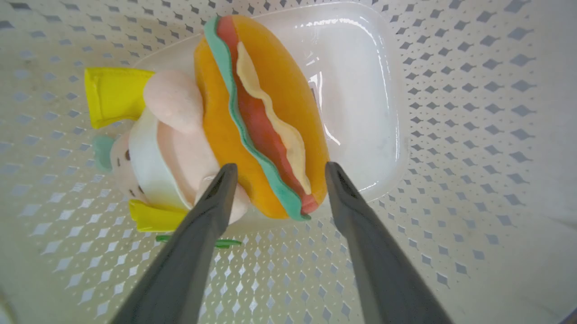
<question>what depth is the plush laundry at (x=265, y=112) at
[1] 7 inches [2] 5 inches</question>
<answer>[2]</answer>
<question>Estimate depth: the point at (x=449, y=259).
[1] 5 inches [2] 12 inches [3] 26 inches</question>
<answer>[1]</answer>
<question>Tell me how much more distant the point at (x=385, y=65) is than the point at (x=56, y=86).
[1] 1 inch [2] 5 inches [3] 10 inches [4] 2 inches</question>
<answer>[4]</answer>
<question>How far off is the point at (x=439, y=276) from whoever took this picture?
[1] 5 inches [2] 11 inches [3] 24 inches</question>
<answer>[1]</answer>
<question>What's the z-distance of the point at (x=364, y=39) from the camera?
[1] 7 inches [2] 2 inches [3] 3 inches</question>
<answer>[1]</answer>
